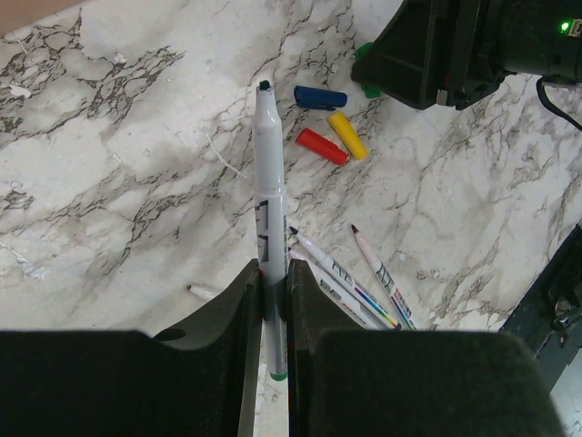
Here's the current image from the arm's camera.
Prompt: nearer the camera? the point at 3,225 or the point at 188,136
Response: The point at 3,225.

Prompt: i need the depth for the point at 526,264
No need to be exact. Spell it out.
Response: Thirty-nine centimetres.

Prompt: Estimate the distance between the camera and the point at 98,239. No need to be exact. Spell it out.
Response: Twenty-one centimetres.

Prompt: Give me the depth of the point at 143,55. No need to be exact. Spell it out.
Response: Twenty-two centimetres.

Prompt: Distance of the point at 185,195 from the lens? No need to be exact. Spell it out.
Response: Twenty-three centimetres.

